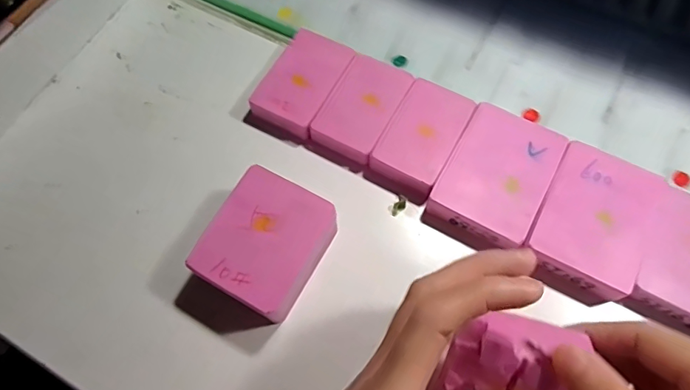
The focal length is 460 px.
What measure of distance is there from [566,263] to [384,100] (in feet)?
0.478

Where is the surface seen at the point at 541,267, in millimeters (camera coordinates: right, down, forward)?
(114, 42, 268)

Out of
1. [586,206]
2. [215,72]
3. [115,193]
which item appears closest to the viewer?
[586,206]

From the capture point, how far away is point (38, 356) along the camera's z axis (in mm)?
259

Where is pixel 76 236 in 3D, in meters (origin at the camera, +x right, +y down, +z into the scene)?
(-0.165, 0.025, 0.285)

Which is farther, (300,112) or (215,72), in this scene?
(215,72)

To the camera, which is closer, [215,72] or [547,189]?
[547,189]

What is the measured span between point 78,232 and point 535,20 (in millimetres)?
342

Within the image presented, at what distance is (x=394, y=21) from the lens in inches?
13.42

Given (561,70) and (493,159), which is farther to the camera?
(561,70)

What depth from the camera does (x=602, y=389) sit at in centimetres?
17.0

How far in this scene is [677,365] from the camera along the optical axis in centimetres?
17.1

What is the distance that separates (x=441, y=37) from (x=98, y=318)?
0.943ft

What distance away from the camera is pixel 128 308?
26.9 centimetres

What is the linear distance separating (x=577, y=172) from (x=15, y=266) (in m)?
0.342

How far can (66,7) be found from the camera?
0.324 m

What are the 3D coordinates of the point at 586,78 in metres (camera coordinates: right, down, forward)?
(0.164, -0.078, 0.314)

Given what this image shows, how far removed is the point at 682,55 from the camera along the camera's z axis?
12.66 inches

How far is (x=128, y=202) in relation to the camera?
0.295 meters

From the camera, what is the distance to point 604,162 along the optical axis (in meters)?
0.275

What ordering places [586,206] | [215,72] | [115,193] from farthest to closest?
[215,72], [115,193], [586,206]

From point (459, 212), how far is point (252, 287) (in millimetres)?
124

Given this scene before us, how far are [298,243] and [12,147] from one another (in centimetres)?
22.2
